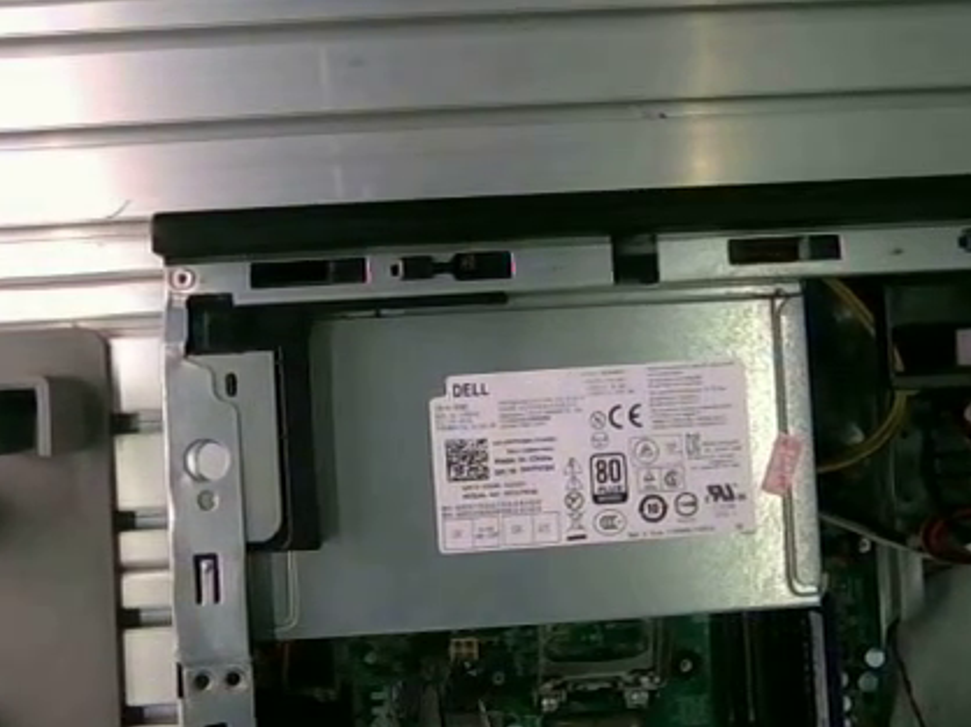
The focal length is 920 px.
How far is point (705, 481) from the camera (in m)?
0.223
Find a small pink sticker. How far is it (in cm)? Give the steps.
Location: (786, 456)
Opposite edges: (775, 492), (792, 434)
Apparent size = √((792 - 775)² + (492 - 434)²) = 60 px
Physical size ≈ 1.5 cm
Distance = focal length · physical size / apparent size = 920 · 1.5 / 60 = 23.0 cm
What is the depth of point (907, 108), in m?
0.389
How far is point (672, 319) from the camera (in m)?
0.223
